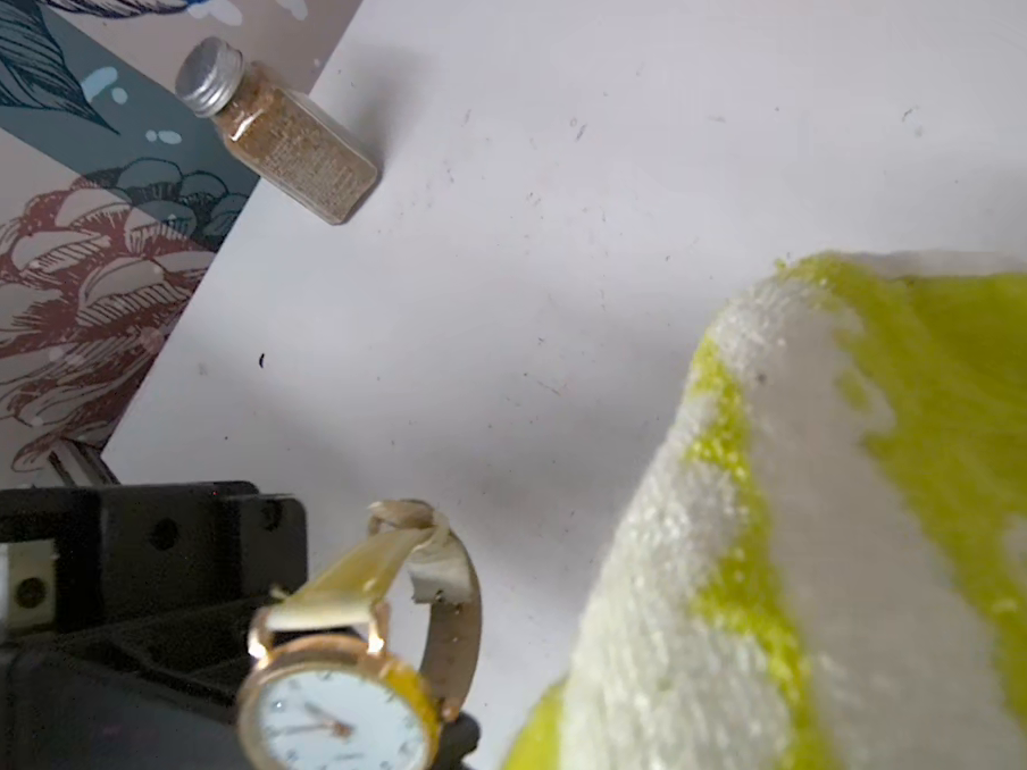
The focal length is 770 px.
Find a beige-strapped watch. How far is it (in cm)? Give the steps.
Pixel: (340, 714)
Opposite edges: (299, 590), (438, 742)
Span in the image = √((438 − 299)² + (742 − 590)²) = 206 px
Physical span ≈ 3.1 cm
Depth = focal length × physical span / span in the image = 770 × 3.1 / 206 = 11.6 cm
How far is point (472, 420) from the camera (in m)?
0.42
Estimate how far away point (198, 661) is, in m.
0.16
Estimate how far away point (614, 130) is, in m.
0.43
